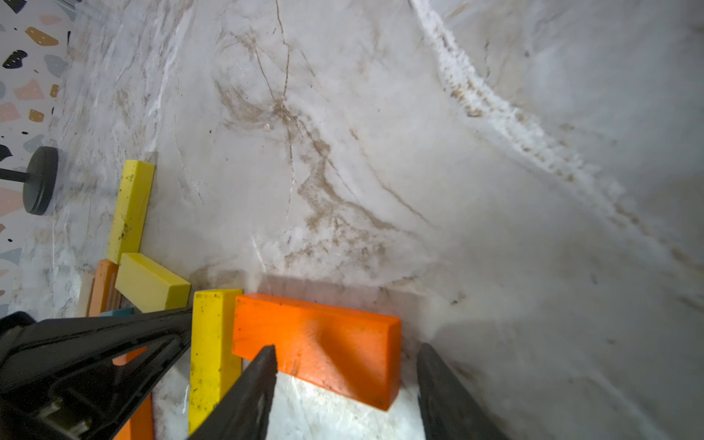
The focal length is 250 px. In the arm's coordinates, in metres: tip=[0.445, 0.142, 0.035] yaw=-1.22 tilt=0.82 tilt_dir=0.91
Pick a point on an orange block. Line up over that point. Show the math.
Orange block: at (316, 343)
Going straight down, the gripper lands at: (351, 357)
Offset right in the picture ~ -0.017 m
Offset up in the picture ~ 0.003 m
Picture right, in the arm's axes = (cos(yaw), sin(yaw)) = (cos(-1.22), sin(-1.22)) = (0.344, -0.939)
Picture up, in the arm's axes = (-sin(yaw), cos(yaw)) = (0.939, 0.344)
Move = offset right * picture right + offset up * picture up = -0.017 * (0.344, -0.939) + 0.003 * (0.939, 0.344) = (-0.003, 0.017) m
New position = tip + move = (0.445, 0.142) + (-0.003, 0.017) = (0.442, 0.159) m
Distance to move = sqrt((-0.003)**2 + 0.017**2) = 0.017 m
Lined up already (within 0.02 m)? 0.017 < 0.02, so yes
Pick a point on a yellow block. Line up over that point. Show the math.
Yellow block: at (213, 350)
Going straight down, the gripper lands at: (351, 357)
Offset right in the picture ~ -0.089 m
Offset up in the picture ~ -0.010 m (measured in the arm's xy plane; from this camera angle, the point appears above the landing spot)
Picture right, in the arm's axes = (cos(yaw), sin(yaw)) = (cos(-1.22), sin(-1.22)) = (0.344, -0.939)
Picture up, in the arm's axes = (-sin(yaw), cos(yaw)) = (0.939, 0.344)
Move = offset right * picture right + offset up * picture up = -0.089 * (0.344, -0.939) + (-0.010) * (0.939, 0.344) = (-0.040, 0.080) m
New position = tip + move = (0.445, 0.142) + (-0.040, 0.080) = (0.405, 0.222) m
Distance to move = sqrt((-0.040)**2 + 0.080**2) = 0.089 m
Lined up already (within 0.02 m)? 0.089 >= 0.02, so no
